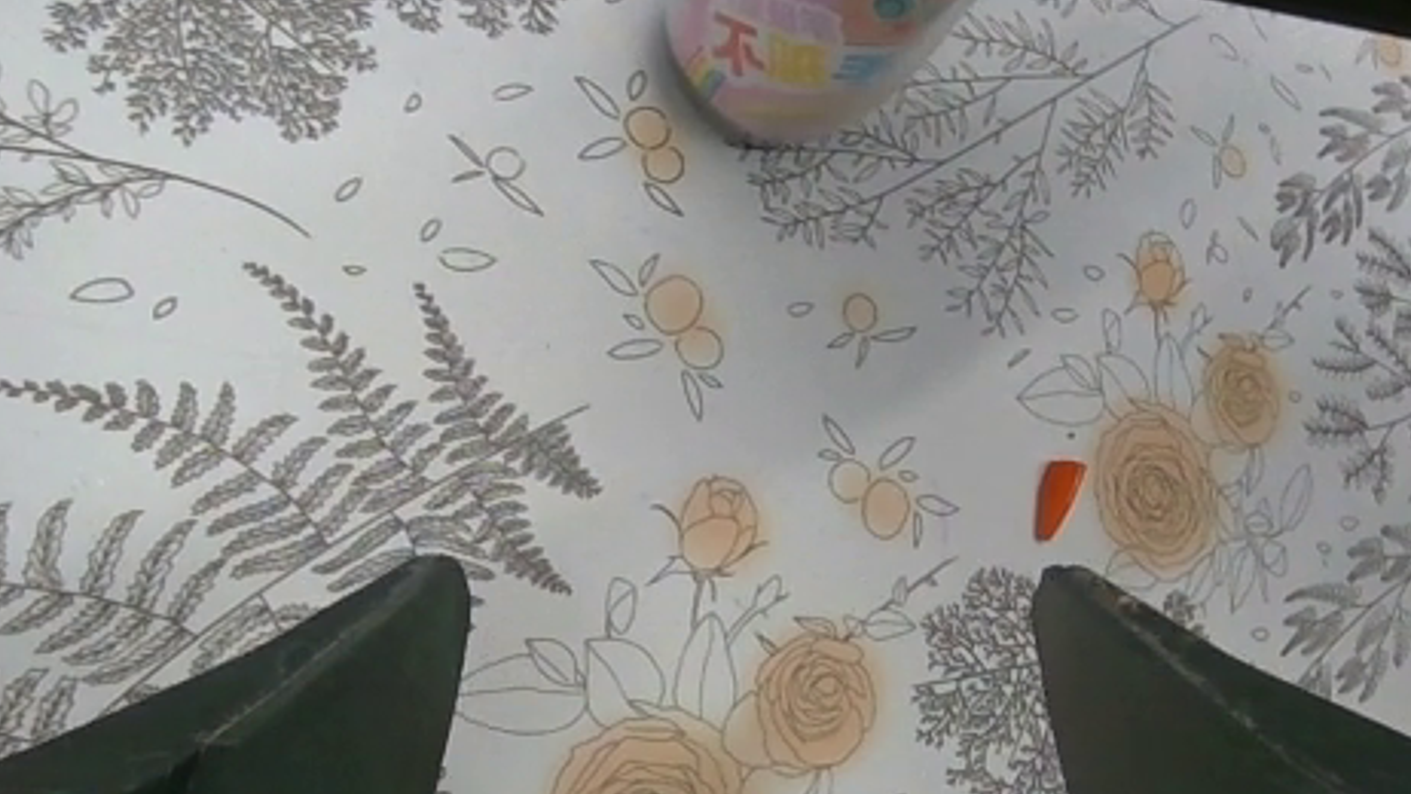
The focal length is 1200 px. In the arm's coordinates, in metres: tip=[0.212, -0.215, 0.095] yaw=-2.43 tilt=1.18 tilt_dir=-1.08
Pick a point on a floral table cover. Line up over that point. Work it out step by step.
Floral table cover: at (282, 236)
Going straight down, the gripper lands at: (549, 639)
Gap right in the picture ≈ -0.052 m
Gap up in the picture ≈ 0.066 m
Picture right, in the arm's axes = (cos(yaw), sin(yaw)) = (cos(-2.43), sin(-2.43)) = (-0.757, -0.653)
Picture up, in the arm's axes = (-sin(yaw), cos(yaw)) = (0.653, -0.757)
Move = gap right × picture right + gap up × picture up = -0.052 × (-0.757, -0.653) + 0.066 × (0.653, -0.757) = (0.082, -0.016) m
Target = tip + move = (0.212, -0.215) + (0.082, -0.016) = (0.294, -0.231) m
Distance to move = √(0.082² + (-0.016)²) = 0.084 m
Already lined up (within 0.02 m)? 0.084 ≥ 0.02, so no
